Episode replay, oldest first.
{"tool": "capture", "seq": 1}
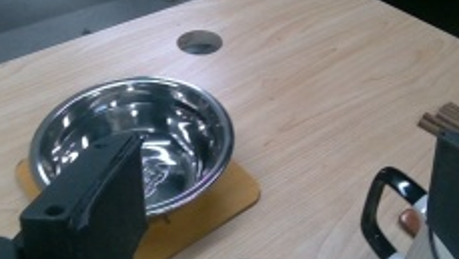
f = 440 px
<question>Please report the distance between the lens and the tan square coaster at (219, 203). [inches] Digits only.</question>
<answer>12.4</answer>
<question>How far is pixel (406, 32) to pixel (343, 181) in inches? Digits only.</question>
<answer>10.1</answer>
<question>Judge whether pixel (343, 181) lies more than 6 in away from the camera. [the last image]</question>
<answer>Yep</answer>
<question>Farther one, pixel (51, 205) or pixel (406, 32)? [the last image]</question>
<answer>pixel (406, 32)</answer>
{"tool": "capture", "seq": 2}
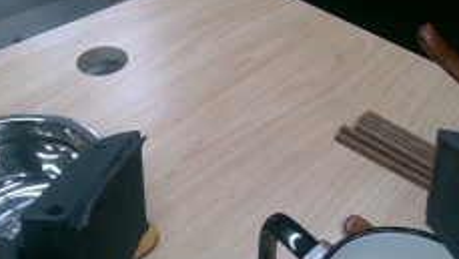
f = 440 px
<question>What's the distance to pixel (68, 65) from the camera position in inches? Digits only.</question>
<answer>16.9</answer>
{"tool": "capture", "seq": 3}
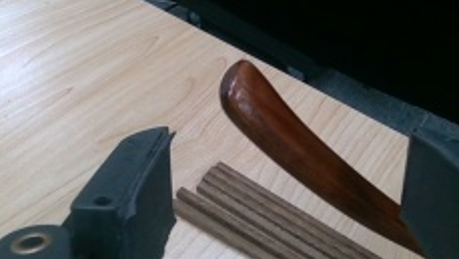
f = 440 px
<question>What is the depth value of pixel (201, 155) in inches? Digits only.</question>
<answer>12.0</answer>
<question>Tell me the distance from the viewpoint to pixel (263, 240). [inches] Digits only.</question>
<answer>10.1</answer>
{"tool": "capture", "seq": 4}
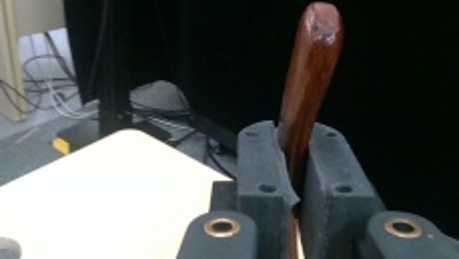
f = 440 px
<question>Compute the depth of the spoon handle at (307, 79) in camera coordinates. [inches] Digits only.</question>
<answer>3.5</answer>
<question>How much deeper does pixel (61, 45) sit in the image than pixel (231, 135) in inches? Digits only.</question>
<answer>10.1</answer>
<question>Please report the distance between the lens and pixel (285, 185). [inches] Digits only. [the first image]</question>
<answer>13.1</answer>
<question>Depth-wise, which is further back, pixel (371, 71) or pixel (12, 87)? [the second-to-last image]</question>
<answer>pixel (371, 71)</answer>
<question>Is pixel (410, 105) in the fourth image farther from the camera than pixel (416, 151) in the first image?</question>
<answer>Yep</answer>
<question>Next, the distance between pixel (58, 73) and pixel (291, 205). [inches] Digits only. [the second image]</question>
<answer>10.1</answer>
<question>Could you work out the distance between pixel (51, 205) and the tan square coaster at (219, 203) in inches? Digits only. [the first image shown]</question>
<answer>9.8</answer>
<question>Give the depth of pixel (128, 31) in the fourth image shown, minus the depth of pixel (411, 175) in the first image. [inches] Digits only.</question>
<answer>42.6</answer>
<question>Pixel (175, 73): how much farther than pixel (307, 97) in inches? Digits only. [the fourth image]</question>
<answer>61.6</answer>
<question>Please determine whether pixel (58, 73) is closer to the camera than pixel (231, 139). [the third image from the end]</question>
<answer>Nope</answer>
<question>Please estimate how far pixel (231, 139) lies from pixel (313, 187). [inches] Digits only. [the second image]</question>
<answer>3.1</answer>
